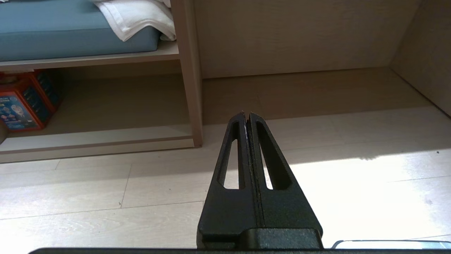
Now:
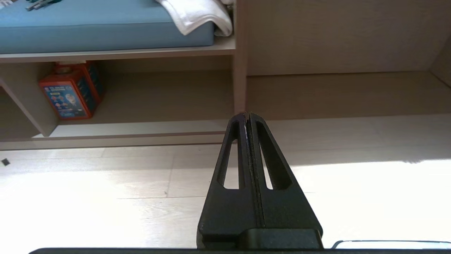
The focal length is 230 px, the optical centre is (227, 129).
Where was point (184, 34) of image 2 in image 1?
[123, 40]
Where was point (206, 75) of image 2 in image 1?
[169, 79]
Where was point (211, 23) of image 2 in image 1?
[151, 28]
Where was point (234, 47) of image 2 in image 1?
[177, 52]
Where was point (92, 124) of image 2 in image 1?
[45, 135]
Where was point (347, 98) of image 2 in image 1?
[310, 97]
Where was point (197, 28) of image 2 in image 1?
[136, 34]
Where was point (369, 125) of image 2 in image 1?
[330, 123]
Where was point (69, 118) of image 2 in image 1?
[19, 130]
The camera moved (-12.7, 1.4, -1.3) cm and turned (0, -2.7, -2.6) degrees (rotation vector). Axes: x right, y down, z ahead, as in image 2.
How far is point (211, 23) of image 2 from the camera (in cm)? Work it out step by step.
Match in image 1: (151, 28)
Lens distortion: small
Corrected for the turn = (151, 28) rotated by (0, 2.7, 2.6) degrees = (167, 26)
Shift in x = 167 − 211 = -44 px
Pixels from centre = 167 − 227 = -60 px
Depth = (focal length × move right − pixels from centre × move ahead) / shift = (230 × (-12.7) − (-60) × (-1.3)) / (-44) = (-2921 − 78) / (-44) = -2999 / (-44) = 68.2 cm
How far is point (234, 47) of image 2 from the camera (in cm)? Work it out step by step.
Match in image 1: (177, 52)
Lens distortion: small
Corrected for the turn = (177, 52) rotated by (0, 2.7, 2.6) degrees = (192, 51)
Shift in x = 192 − 234 = -42 px
Pixels from centre = 192 − 227 = -35 px
Depth = (focal length × move right − pixels from centre × move ahead) / shift = (230 × (-12.7) − (-35) × (-1.3)) / (-42) = (-2921 − 45.5) / (-42) = -2966.5 / (-42) = 70.6 cm
